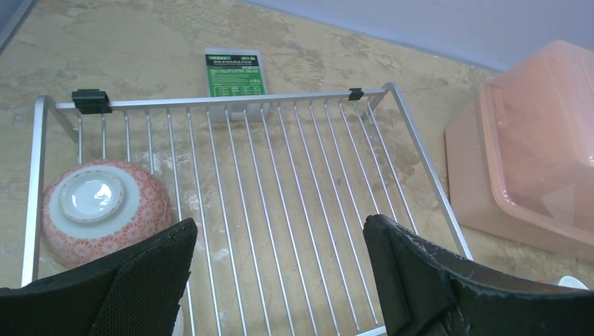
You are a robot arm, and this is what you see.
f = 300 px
gripper approach offset of the bowl at pixel x=106, y=199:
8 centimeters.
Euclidean distance to the rack at pixel x=279, y=181 from fingertips:
27 centimeters.
the bowl at pixel x=106, y=199 lateral displacement from the fingertips:
Left by 16 centimeters.
